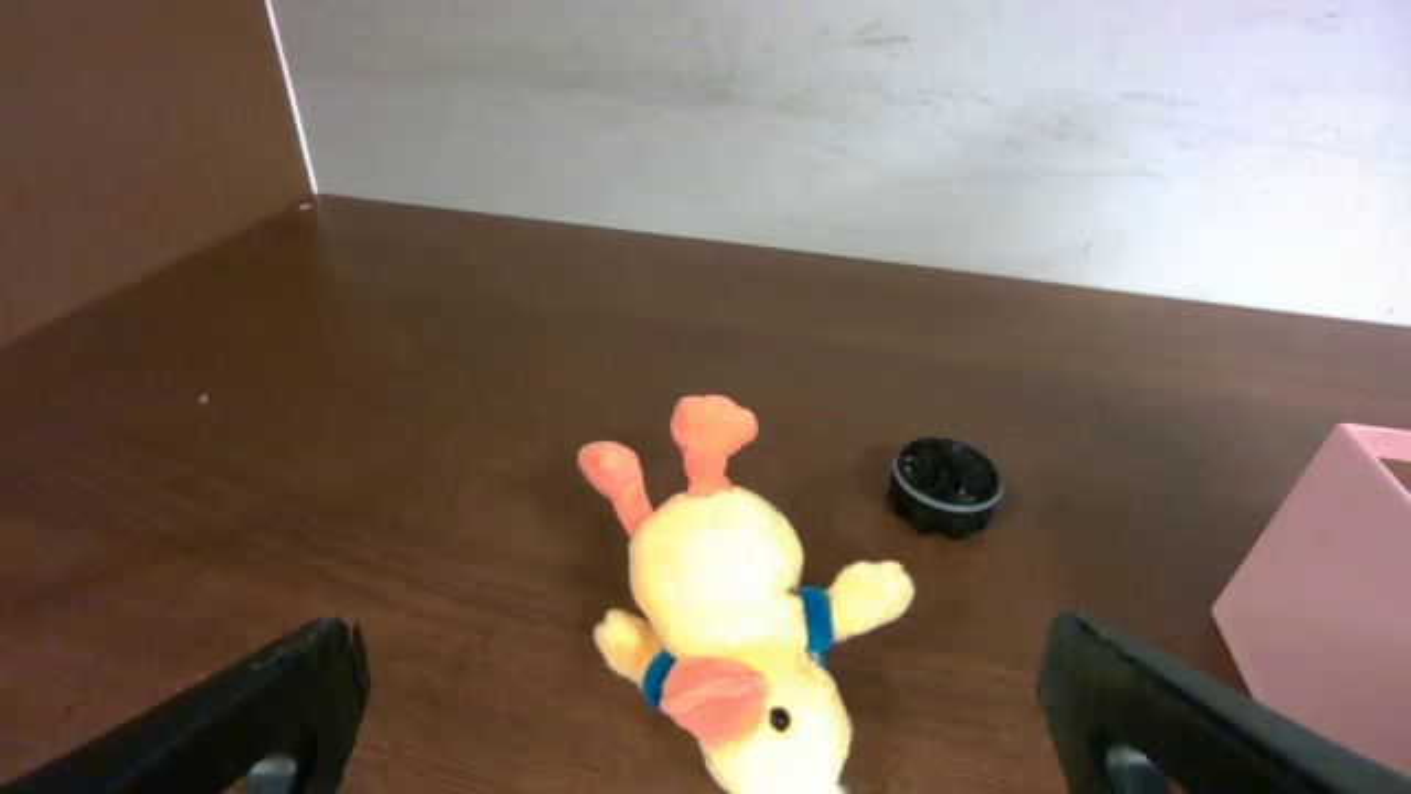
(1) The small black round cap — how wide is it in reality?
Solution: Something like 51 mm.
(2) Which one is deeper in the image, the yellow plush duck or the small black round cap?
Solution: I think the small black round cap.
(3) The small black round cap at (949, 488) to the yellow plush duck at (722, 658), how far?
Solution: Somewhere around 173 mm.
